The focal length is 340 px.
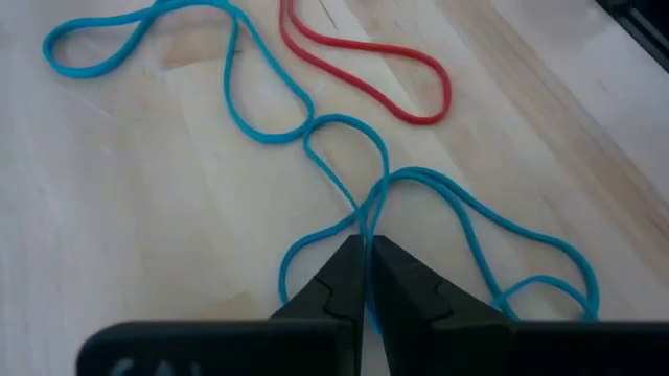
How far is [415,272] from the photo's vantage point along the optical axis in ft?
0.26

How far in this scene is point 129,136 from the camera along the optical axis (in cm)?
11.9

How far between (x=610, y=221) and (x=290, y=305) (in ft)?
0.45

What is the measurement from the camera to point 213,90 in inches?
5.19

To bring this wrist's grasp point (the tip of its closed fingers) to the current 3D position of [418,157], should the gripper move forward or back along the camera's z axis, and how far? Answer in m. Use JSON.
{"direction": "forward", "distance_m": 0.023}

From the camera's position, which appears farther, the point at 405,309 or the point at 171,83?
the point at 171,83

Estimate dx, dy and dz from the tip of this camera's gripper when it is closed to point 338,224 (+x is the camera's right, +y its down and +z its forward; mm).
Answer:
(-10, -8, 7)

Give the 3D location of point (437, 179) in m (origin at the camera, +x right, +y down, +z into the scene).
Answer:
(0.038, -0.005, 0.129)

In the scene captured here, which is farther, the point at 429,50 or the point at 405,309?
the point at 429,50

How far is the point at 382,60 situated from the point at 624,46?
0.14m

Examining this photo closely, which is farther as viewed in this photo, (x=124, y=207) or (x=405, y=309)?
(x=124, y=207)

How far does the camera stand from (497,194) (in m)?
0.13

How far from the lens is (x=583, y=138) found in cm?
14.9

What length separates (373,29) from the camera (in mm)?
157

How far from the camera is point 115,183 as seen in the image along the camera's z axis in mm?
112

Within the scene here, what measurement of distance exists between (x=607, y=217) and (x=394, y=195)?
88 millimetres

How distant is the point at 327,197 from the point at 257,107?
0.05 m

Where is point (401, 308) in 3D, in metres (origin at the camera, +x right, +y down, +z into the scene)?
(0.013, 0.024, 0.070)

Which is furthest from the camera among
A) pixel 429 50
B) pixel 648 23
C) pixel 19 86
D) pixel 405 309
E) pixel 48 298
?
pixel 648 23

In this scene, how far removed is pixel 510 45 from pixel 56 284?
0.21 m

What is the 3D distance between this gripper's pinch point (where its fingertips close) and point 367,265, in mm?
19

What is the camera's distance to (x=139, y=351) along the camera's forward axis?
0.04 meters

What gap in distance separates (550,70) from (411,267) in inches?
5.60

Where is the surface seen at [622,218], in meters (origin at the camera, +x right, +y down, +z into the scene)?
(0.115, 0.011, 0.135)

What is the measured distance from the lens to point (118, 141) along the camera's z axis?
11.8 cm

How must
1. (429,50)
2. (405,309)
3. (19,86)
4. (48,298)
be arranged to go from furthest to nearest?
(429,50) → (19,86) → (48,298) → (405,309)

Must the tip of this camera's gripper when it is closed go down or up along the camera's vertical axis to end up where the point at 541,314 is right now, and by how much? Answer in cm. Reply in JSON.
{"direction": "down", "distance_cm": 2.3}
